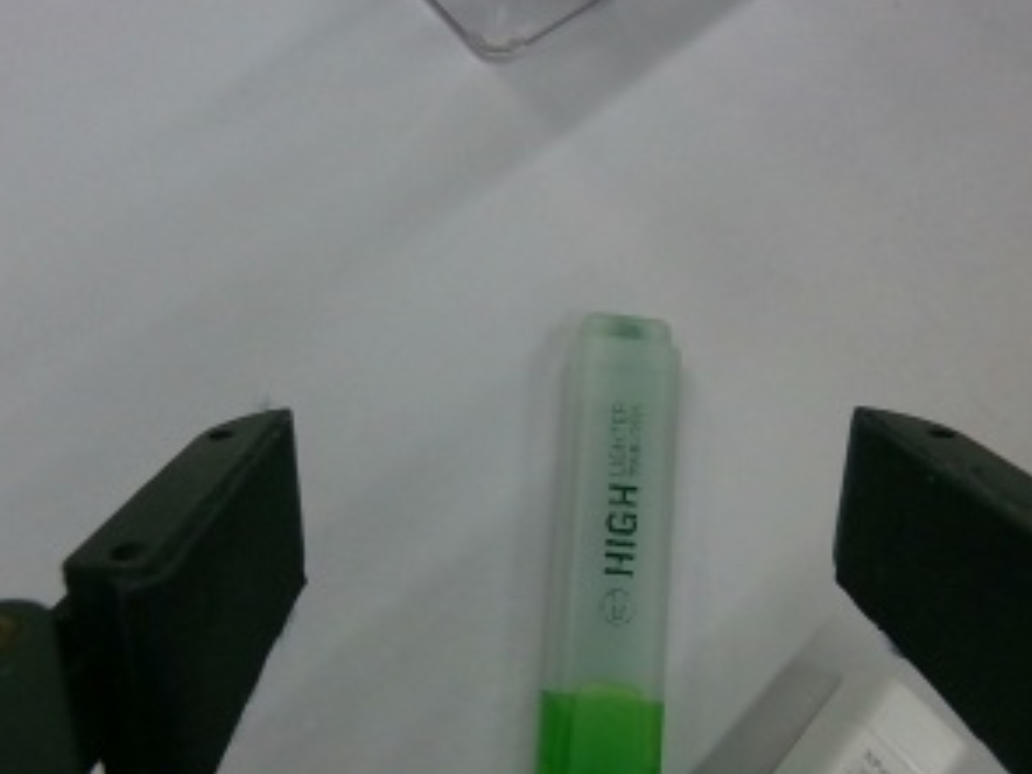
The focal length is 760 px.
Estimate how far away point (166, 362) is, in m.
0.175
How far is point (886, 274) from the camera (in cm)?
19.4
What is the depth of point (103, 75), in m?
0.198
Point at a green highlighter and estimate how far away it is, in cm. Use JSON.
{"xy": [610, 569], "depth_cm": 15.3}
